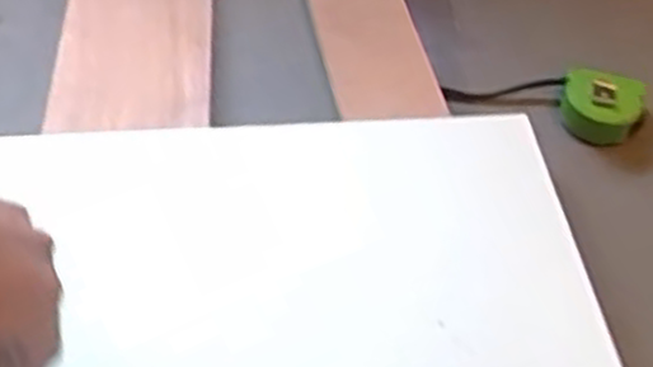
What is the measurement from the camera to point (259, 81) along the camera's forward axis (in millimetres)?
918

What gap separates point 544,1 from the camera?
1.250 meters

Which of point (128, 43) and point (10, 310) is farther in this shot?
point (128, 43)

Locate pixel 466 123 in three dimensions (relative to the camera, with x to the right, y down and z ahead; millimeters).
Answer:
(131, -57, 840)

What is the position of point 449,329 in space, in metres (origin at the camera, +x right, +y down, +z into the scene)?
(0.091, 0.107, 0.680)

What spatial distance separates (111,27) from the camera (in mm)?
911

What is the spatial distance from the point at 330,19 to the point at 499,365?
45.3 centimetres

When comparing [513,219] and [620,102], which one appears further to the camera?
[620,102]

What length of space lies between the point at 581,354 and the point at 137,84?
466 millimetres

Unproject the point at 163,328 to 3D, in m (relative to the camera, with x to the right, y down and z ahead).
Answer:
(-0.136, 0.119, 0.766)

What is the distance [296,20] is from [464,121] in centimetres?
23.9

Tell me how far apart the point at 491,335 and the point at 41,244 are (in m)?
0.364

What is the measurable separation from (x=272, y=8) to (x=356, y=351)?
44.1 centimetres

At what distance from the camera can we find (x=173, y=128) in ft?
2.685

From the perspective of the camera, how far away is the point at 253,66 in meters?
0.935

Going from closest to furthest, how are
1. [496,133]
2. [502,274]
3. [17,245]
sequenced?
[17,245], [502,274], [496,133]

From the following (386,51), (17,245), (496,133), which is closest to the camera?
(17,245)

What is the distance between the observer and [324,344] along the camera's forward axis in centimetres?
71.6

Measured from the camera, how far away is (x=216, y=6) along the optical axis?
39.37 inches

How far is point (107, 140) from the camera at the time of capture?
2.677ft

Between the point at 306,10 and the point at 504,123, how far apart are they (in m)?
0.272

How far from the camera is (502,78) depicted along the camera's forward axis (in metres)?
1.290
